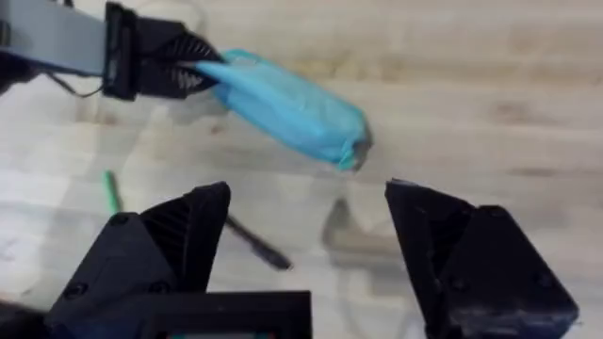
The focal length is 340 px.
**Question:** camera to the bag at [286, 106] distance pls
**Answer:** approx. 373 mm

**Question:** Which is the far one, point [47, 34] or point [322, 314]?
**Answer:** point [322, 314]

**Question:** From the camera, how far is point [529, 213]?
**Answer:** approx. 389 mm

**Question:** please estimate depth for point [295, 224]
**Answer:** approx. 444 mm

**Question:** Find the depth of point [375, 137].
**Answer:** approx. 440 mm

